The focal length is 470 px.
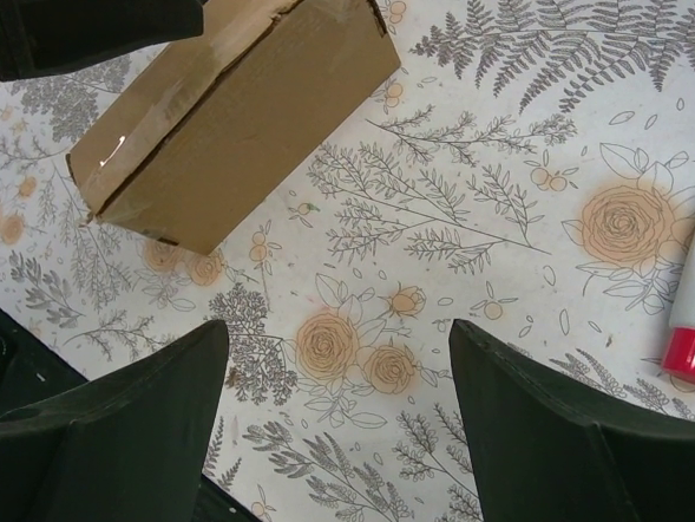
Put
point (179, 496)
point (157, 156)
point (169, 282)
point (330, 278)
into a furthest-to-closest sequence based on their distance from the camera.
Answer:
1. point (169, 282)
2. point (330, 278)
3. point (157, 156)
4. point (179, 496)

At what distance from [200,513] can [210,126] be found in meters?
0.230

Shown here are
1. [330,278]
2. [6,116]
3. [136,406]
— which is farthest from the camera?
[6,116]

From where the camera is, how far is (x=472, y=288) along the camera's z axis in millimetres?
251

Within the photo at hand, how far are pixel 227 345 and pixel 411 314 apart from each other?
133 millimetres

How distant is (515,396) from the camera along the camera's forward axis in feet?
0.309

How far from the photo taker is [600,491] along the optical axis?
0.206 ft

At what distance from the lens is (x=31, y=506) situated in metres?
0.057

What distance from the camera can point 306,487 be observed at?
10.23 inches

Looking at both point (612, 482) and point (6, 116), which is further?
point (6, 116)

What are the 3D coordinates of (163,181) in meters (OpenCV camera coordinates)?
(-0.096, -0.042, 0.241)

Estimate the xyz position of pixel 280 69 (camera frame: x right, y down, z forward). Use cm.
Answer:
(-3.4, -9.5, 23.2)

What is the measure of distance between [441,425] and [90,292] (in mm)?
277

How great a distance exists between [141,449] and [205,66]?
18.9cm

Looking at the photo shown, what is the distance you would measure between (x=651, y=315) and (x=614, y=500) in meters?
0.193

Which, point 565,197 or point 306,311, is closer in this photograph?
point 565,197

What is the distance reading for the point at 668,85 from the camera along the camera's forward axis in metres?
0.238

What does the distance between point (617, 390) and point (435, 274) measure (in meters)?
0.104

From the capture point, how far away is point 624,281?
226 mm

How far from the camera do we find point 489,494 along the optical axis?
0.110m

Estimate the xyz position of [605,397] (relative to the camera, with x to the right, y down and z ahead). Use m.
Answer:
(0.049, 0.026, 0.086)

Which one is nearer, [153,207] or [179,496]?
[179,496]

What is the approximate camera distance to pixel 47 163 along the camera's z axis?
0.401 m
